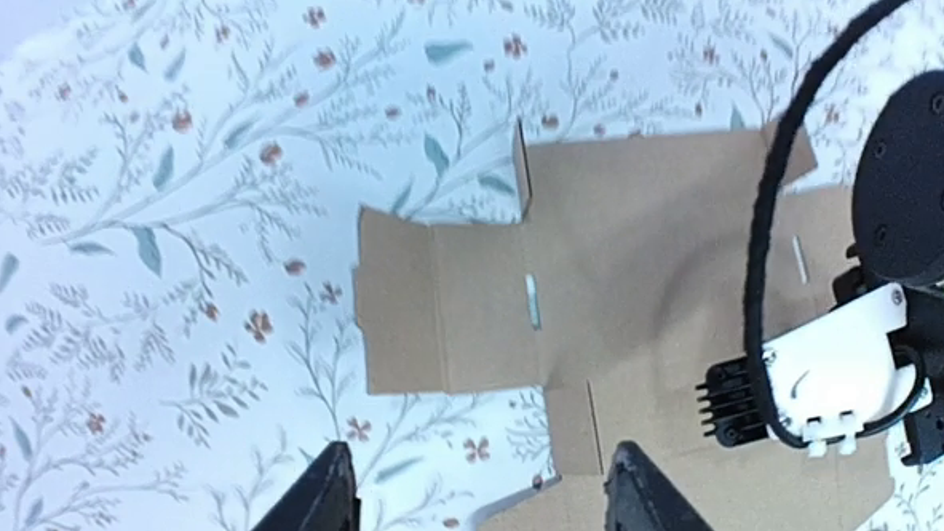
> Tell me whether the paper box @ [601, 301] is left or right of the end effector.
Looks like right.
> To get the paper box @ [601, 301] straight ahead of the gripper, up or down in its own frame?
You'd move down.
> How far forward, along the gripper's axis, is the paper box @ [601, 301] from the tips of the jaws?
Estimated 17.8 centimeters.
